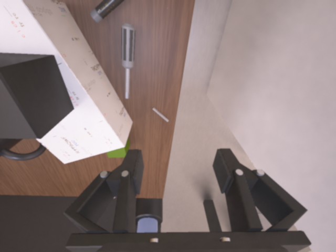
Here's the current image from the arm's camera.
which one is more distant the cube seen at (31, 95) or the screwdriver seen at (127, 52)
The screwdriver, I'd say.
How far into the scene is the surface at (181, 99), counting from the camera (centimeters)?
It's 115.2 cm away.
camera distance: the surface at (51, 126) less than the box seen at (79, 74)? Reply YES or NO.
YES.
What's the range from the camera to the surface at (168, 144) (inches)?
It's about 10.8 in away.
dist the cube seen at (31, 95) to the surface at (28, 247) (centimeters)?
I'd say 60.8 cm.
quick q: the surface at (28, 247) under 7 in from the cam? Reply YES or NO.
NO.
